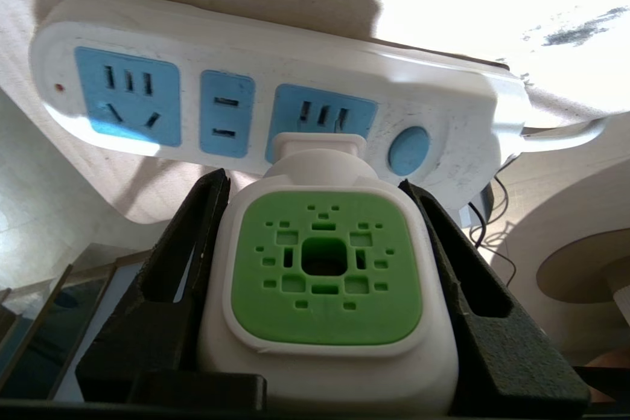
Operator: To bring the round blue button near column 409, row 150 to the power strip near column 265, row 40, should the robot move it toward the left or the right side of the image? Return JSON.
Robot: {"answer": "left"}
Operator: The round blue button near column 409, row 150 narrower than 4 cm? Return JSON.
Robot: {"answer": true}
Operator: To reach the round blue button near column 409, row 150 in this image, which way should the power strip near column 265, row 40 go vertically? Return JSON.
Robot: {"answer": "down"}
